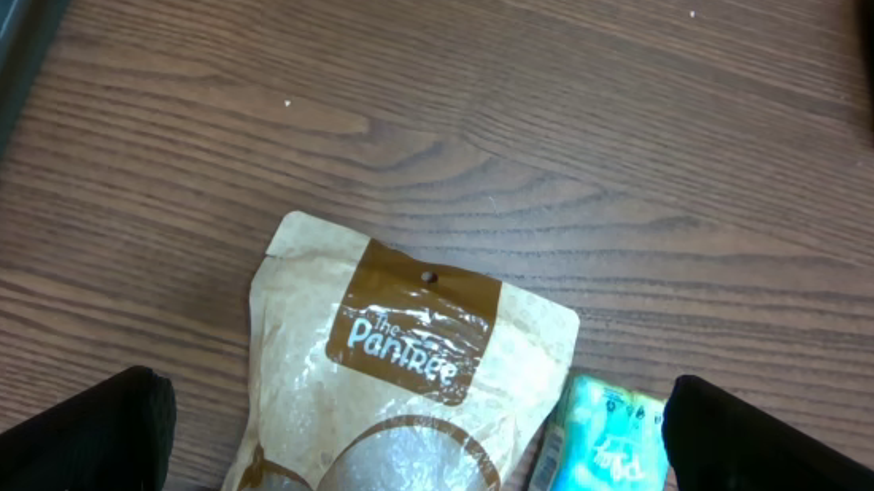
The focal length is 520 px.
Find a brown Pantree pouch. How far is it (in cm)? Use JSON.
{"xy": [410, 355], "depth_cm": 22.9}
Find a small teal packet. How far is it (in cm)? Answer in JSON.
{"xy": [601, 463], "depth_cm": 22.9}
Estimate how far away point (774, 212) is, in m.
0.287
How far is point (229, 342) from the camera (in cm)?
24.8
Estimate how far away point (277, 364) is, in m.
0.218
